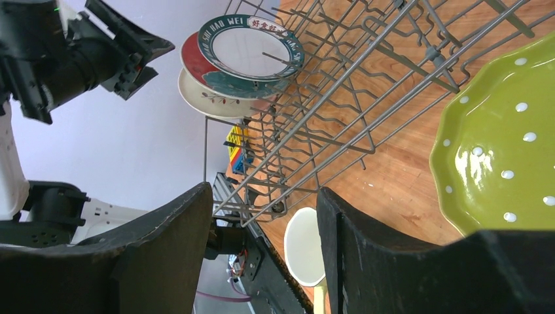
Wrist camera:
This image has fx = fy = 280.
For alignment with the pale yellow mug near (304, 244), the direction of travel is right.
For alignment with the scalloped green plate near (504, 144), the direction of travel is right.
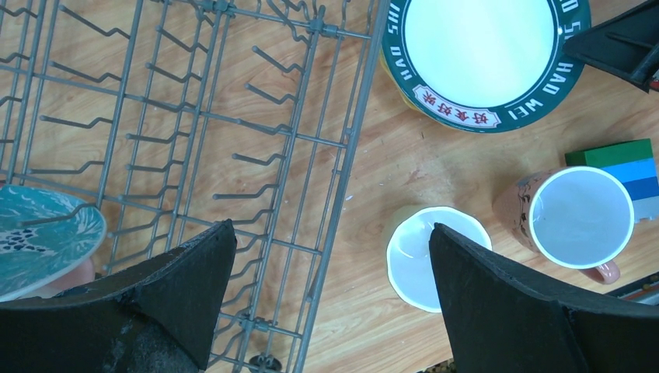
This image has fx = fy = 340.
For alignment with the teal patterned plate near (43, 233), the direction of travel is left.
